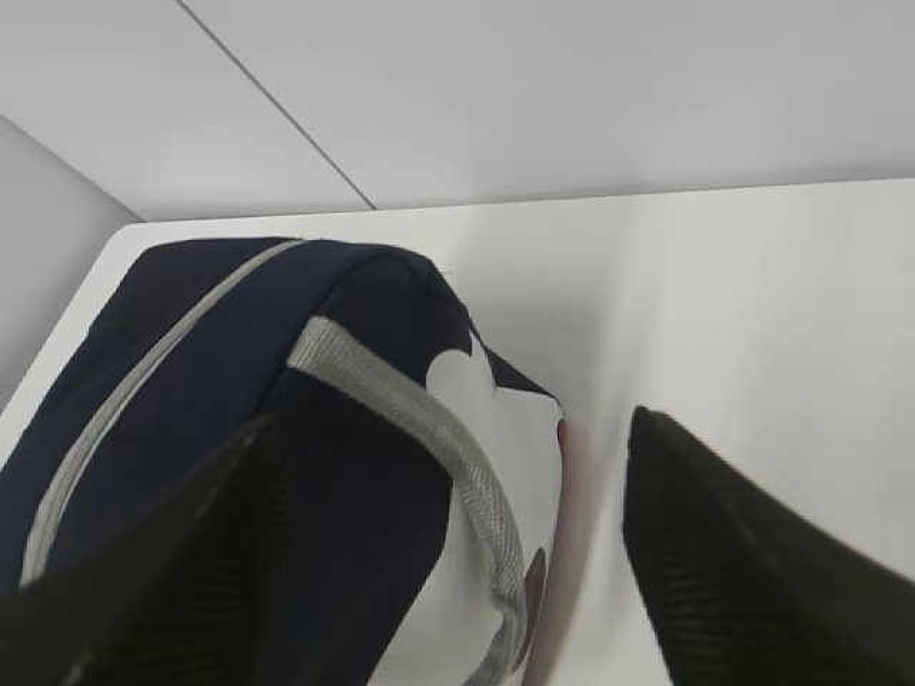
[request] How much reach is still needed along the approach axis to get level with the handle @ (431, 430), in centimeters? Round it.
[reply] Around 9 cm forward.
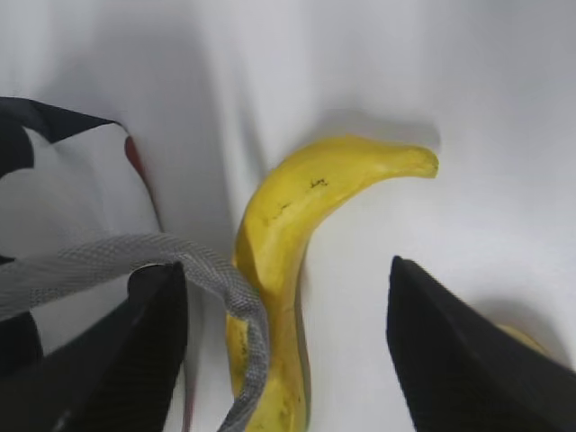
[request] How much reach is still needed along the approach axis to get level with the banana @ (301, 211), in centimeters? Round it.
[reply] Around 9 cm forward.
